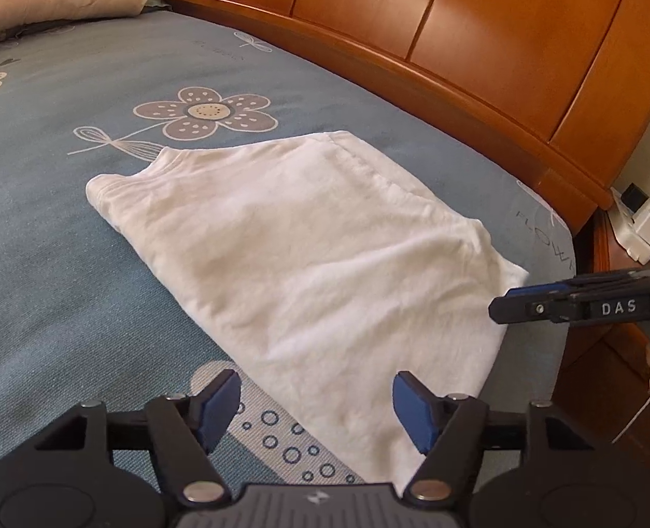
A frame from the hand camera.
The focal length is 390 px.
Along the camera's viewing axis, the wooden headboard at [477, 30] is 48.2 cm out.
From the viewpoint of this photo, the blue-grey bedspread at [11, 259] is 19.6 cm away.
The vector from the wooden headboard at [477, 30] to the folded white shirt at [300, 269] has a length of 50.8 cm.
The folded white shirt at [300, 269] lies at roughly 23.8 cm from the camera.
